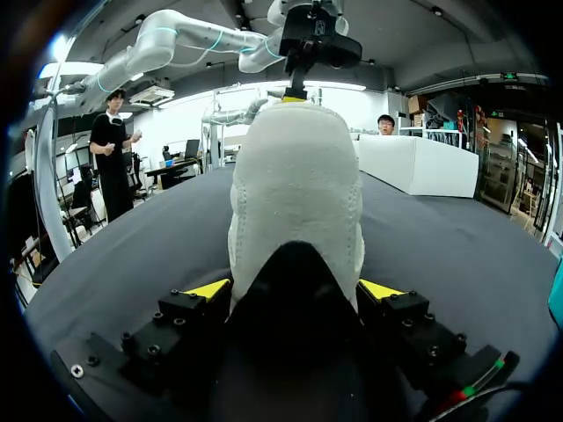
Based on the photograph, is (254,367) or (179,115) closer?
(254,367)

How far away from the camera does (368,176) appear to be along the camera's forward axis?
57.7cm

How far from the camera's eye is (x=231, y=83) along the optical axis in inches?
140.37

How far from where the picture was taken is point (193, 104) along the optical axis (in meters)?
3.907

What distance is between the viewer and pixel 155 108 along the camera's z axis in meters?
3.741

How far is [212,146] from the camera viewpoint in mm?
1840

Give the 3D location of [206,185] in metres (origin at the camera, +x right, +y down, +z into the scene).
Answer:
(-0.261, -0.093, 0.497)

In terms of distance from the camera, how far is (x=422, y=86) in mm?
2951

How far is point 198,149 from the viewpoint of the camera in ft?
6.847

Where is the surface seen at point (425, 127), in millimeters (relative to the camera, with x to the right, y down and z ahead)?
(2775, -1879, 2864)

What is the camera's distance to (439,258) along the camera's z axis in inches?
6.13

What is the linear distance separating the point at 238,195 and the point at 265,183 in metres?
0.016

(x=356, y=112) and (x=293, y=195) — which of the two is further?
(x=356, y=112)

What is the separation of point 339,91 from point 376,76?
4.049ft

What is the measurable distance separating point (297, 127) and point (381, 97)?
5538 mm

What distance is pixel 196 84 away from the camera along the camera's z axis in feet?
11.376

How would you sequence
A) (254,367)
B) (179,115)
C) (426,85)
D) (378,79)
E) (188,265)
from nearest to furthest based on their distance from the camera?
(254,367)
(188,265)
(426,85)
(378,79)
(179,115)

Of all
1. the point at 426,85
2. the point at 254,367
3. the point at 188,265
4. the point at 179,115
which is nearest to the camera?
the point at 254,367

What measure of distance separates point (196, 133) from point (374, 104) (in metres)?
4.915

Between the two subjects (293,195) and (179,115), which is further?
(179,115)

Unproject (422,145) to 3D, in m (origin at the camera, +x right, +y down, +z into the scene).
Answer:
(0.294, -0.163, 0.327)

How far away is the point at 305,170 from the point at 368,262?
125 millimetres

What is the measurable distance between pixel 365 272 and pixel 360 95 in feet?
17.336
